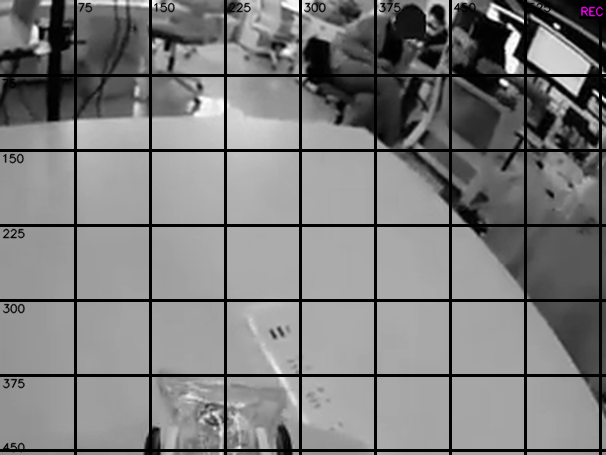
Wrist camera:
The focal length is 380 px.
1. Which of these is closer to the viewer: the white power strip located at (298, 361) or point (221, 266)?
The white power strip located at (298, 361)
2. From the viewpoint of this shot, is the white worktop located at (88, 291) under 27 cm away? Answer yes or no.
No
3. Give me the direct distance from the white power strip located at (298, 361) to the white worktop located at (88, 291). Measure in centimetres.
23.2 cm
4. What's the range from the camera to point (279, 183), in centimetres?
62.8 cm
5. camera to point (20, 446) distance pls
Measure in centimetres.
19.6 cm
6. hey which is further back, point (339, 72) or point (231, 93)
Point (231, 93)
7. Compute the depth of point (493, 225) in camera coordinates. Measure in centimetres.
202.1 cm
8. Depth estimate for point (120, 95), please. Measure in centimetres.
215.6 cm
